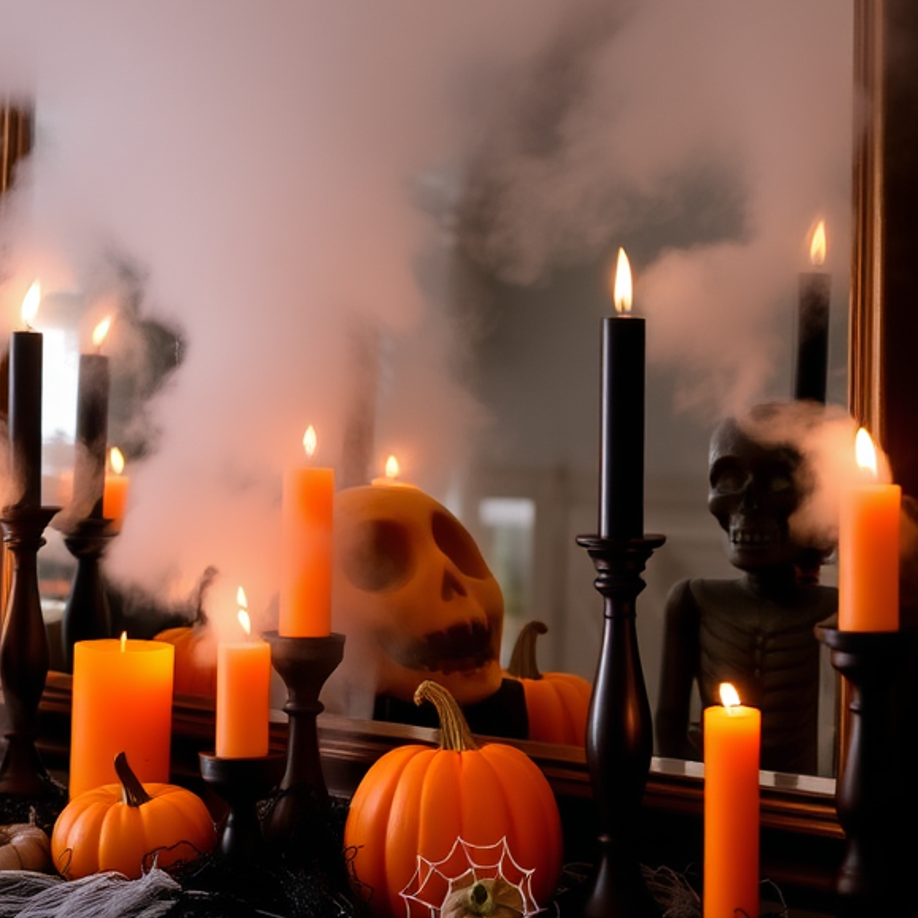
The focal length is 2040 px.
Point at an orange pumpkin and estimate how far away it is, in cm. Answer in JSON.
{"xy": [451, 818], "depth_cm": 105.9}
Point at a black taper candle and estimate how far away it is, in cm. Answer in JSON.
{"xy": [622, 413], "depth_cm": 104.5}
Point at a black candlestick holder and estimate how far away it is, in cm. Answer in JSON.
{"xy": [620, 736], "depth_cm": 105.0}
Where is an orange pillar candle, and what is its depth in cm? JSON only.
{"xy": [731, 818], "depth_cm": 98.4}
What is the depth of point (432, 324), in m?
1.26
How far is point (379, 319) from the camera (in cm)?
128.4
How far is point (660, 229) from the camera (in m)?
1.17
